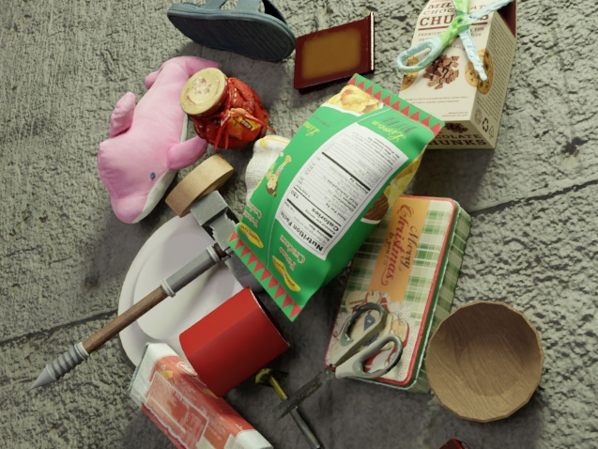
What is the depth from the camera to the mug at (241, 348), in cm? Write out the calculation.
Opposite edges: (194, 370), (268, 317)
Physical size across the view ≈ 10.5 cm
Apparent size = √((268 - 194)² + (370 - 317)²) = 91 px
Focal length ≈ 860 px
Depth = focal length · physical size / apparent size = 860 · 10.5 / 91 = 99.2 cm
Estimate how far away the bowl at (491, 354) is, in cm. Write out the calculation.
Opposite edges: (484, 301), (484, 422)
Physical size across the view ≈ 11.8 cm
Apparent size = 422 - 301 = 121 px
Depth = focal length · physical size / apparent size = 860 · 11.8 / 121 = 83.9 cm
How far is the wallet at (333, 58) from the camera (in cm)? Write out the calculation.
Opposite edges: (294, 67), (373, 41)
Physical size across the view ≈ 11.0 cm
Apparent size = √((373 - 294)² + (67 - 41)²) = 83 px
Depth = focal length · physical size / apparent size = 860 · 11.0 / 83 = 114.0 cm
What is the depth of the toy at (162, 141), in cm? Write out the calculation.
Opposite edges: (218, 63), (105, 187)
Physical size across the view ≈ 23.3 cm
Apparent size = √((218 - 105)² + (187 - 63)²) = 168 px
Depth = focal length · physical size / apparent size = 860 · 23.3 / 168 = 119.3 cm
